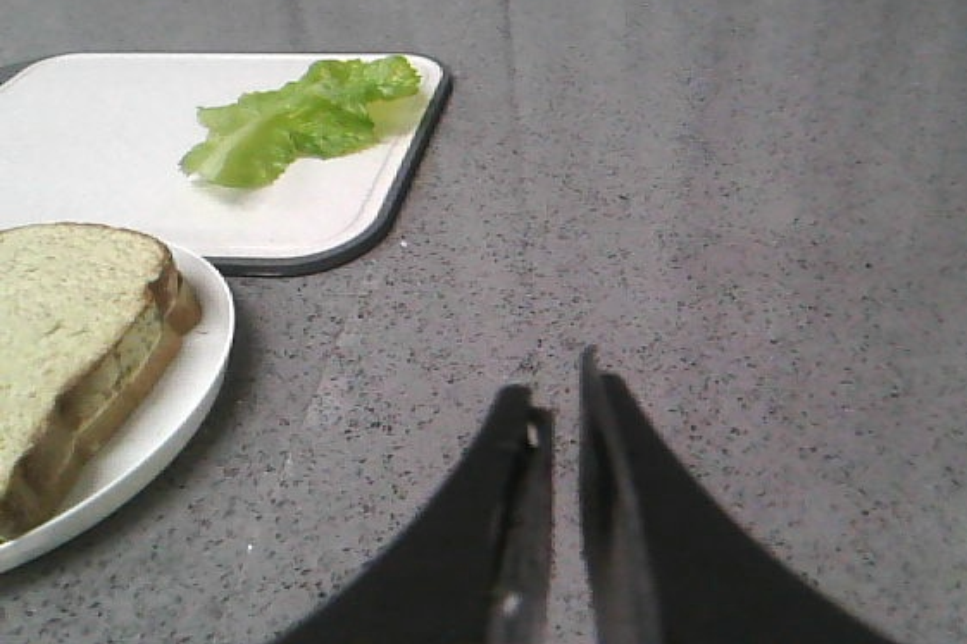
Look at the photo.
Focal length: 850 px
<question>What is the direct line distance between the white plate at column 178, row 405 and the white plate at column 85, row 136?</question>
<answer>About 265 millimeters</answer>
